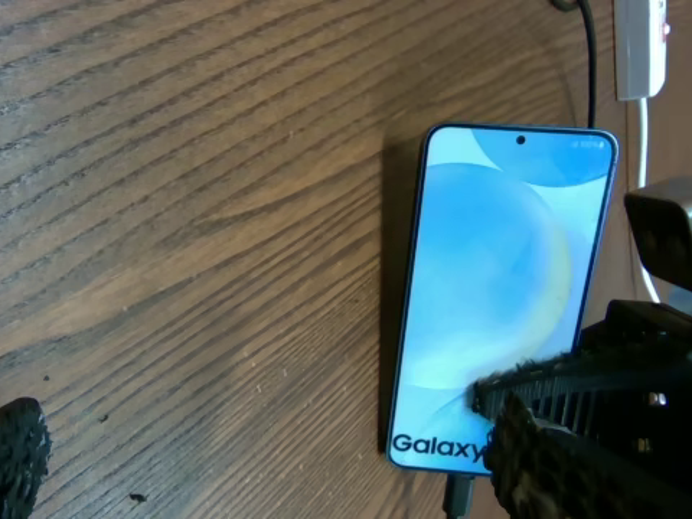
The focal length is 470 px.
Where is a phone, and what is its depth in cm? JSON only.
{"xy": [515, 180], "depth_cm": 18.4}
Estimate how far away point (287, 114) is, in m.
0.167
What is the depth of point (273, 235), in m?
0.168
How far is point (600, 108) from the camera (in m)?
0.391
